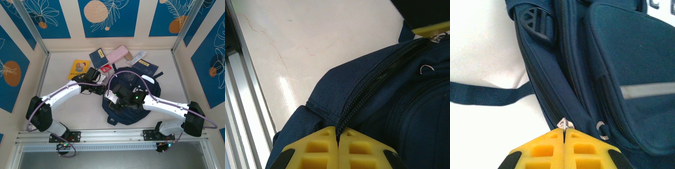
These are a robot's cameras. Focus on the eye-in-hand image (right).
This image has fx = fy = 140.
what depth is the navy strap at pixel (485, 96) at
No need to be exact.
18 centimeters
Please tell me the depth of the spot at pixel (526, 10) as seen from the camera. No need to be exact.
13 centimeters
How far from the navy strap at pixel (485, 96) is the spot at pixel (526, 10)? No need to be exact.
12 centimeters
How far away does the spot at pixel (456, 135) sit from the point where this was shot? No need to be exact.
17 centimeters
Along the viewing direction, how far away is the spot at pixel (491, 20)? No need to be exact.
19 centimeters
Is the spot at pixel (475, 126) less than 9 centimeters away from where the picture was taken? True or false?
false
